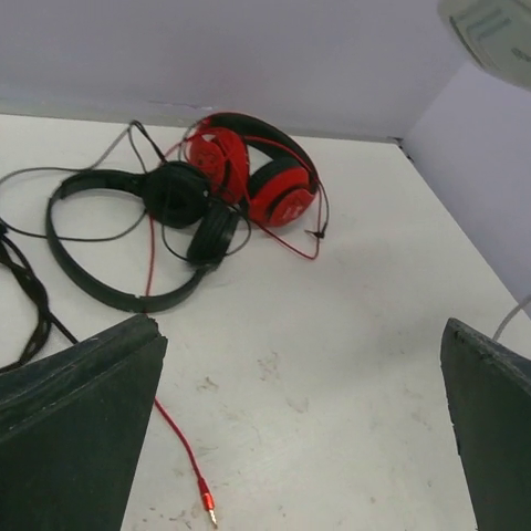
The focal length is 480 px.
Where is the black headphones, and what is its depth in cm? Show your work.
Pixel: (170, 190)
Edge pixels: (79, 285), (196, 168)
Apparent size = √((196 − 79)² + (285 − 168)²) = 165 px
Real size ≈ 16.5 cm
Distance = focal length × real size ÷ apparent size = 480 × 16.5 ÷ 165 = 48.0 cm
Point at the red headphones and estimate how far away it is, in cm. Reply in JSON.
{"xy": [276, 193], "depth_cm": 54.6}
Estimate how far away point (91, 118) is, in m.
0.573
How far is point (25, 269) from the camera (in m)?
0.404
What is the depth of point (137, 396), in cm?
12.8
